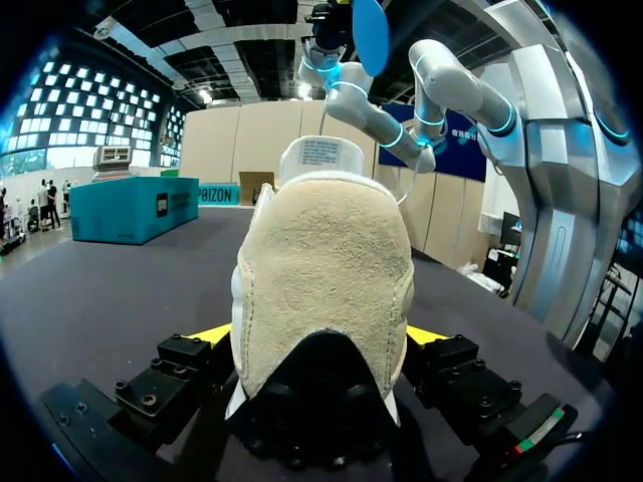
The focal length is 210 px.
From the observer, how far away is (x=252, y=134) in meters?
2.10

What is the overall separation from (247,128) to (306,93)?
4893 mm

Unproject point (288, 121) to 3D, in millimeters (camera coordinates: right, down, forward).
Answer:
(-336, -1369, 2022)

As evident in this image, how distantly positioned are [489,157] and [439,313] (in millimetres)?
553

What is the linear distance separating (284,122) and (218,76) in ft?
15.67

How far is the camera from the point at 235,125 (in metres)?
2.07

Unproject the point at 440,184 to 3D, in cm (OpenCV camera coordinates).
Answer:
(142.4, -72.8, 213.8)

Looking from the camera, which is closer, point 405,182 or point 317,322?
point 317,322

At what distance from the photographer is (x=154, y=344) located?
0.12 m

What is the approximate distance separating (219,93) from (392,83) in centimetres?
529.7

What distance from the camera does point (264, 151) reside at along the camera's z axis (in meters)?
2.15

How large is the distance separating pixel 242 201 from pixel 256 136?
106.0cm

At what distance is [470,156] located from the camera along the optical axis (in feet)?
4.63

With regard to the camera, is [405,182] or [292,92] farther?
[292,92]

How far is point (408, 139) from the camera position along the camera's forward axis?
55.7cm

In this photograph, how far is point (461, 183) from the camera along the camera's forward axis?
6.835 feet

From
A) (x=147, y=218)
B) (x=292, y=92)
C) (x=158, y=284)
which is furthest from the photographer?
(x=292, y=92)

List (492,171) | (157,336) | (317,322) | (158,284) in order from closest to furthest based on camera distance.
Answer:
1. (317,322)
2. (157,336)
3. (158,284)
4. (492,171)

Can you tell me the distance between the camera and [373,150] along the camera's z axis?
78.83 inches

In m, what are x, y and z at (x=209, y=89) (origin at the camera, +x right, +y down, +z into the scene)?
(-3.412, -4.843, 4.585)

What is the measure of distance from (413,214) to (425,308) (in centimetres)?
227.7

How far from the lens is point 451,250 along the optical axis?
2.36m
